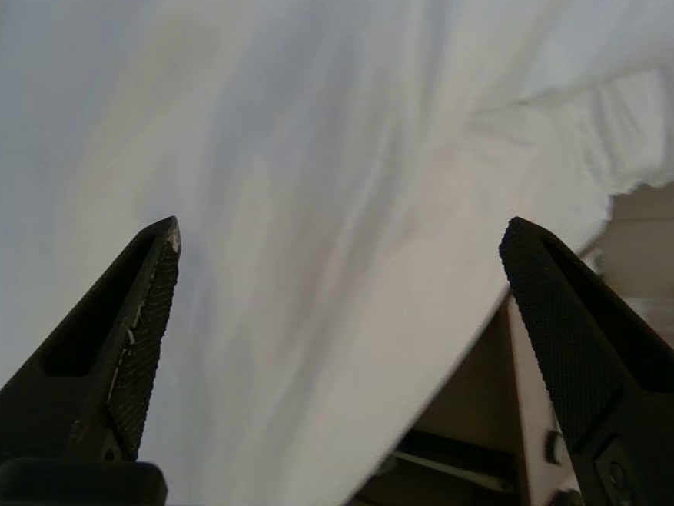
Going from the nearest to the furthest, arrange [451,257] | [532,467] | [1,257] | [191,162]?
[1,257] → [191,162] → [451,257] → [532,467]

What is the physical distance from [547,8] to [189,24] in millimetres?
267

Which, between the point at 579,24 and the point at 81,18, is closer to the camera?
the point at 81,18

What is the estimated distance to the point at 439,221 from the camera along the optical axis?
0.32 metres

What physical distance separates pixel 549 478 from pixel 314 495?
0.77 metres

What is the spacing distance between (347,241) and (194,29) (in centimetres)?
10.7

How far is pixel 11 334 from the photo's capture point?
0.511ft

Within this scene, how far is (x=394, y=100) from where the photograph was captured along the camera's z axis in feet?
0.70

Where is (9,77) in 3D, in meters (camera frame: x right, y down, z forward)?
(-0.098, -0.053, 0.141)

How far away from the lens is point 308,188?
0.646ft

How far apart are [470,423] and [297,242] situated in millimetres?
892

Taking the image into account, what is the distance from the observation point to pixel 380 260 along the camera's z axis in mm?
263

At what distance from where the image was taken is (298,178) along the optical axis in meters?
0.19

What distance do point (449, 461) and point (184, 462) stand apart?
3.199 feet

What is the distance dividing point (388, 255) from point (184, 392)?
0.13m

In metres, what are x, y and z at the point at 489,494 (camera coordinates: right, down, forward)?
(0.301, 0.481, 1.016)

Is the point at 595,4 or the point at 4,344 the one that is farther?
the point at 595,4

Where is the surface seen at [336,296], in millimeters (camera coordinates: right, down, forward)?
(-1, 20, 232)

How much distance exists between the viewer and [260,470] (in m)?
0.22

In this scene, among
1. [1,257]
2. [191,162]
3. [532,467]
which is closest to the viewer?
[1,257]

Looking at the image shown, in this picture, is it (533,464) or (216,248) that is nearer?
(216,248)

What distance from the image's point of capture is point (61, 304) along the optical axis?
0.545 feet

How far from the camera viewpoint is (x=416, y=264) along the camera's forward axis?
0.30 m
